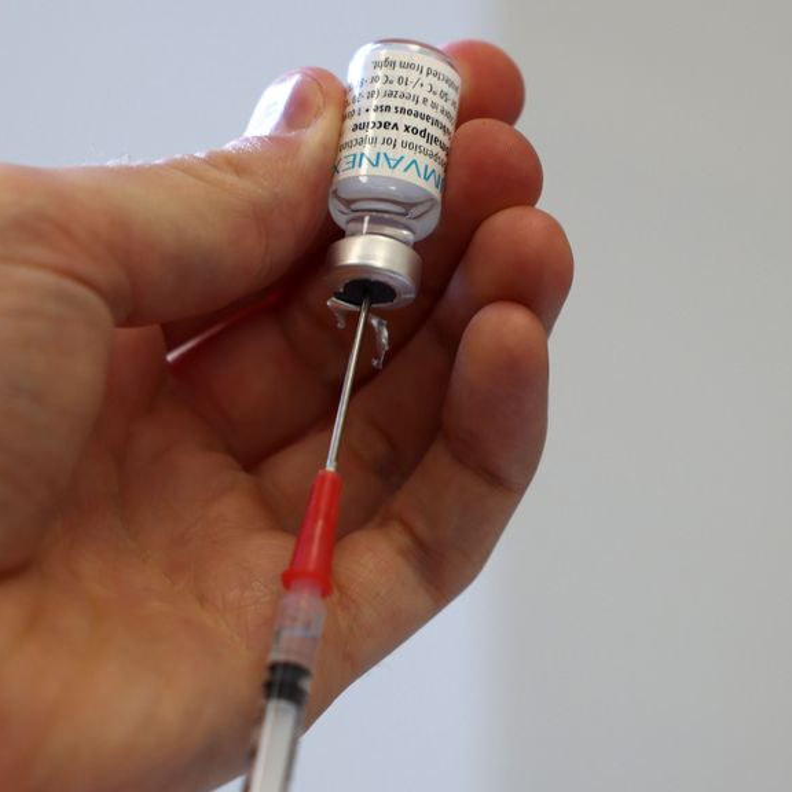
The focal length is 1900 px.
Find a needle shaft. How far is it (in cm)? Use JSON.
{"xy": [347, 387], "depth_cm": 26.0}
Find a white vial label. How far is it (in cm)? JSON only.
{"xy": [399, 117], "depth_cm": 25.4}
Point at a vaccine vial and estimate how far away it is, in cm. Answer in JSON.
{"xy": [391, 168], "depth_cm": 25.3}
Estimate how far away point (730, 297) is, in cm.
33.6
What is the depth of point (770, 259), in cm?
33.6
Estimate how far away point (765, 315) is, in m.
0.33
